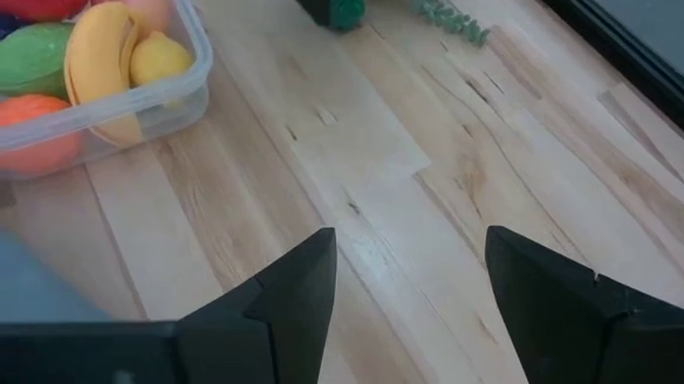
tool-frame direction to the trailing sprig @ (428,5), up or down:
up
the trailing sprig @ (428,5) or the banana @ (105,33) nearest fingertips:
the banana
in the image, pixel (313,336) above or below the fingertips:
below
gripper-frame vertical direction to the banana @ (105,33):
up
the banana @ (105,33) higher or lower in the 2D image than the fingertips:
higher
